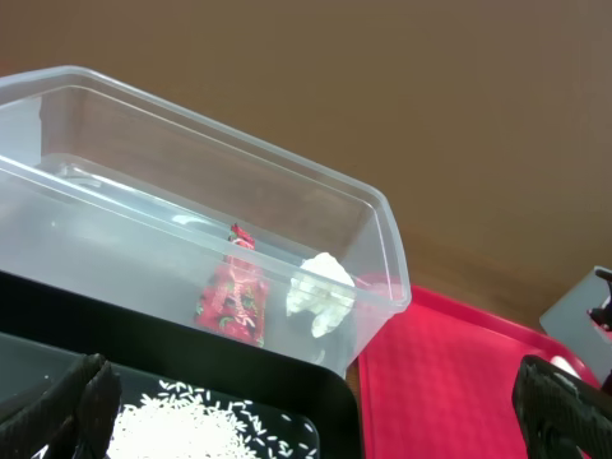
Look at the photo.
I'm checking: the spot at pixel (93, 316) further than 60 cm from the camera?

No.

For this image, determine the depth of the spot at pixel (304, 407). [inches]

The spot at pixel (304, 407) sits about 11.2 in away.

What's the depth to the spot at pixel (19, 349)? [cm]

About 24.9 cm from the camera.

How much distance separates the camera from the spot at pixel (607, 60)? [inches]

I'd say 20.4 in.

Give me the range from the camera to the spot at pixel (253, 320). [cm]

27.0 cm or so.

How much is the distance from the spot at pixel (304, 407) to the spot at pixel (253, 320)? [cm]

Straight line: 7.3 cm.

